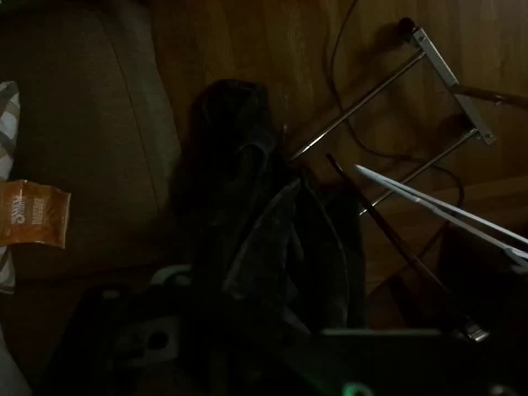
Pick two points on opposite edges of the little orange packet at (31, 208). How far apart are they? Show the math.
Physical span: about 12.4 cm
Edge pixels: (29, 243), (34, 182)
Span in pixels = sqrt((34 - 29)^2 + (243 - 182)^2) = 61 px
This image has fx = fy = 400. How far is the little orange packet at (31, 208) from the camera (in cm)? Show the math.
Distance from the camera = focal length * physical span / span in pixels = 400 * 12.4 / 61 = 81.3 cm
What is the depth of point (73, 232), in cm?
86.1
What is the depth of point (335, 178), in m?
1.272
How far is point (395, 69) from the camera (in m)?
1.160
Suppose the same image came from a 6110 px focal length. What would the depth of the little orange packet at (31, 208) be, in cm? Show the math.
Distance from the camera = focal length * physical span / span in pixels = 6110 * 12.4 / 61 = 1242.0 cm
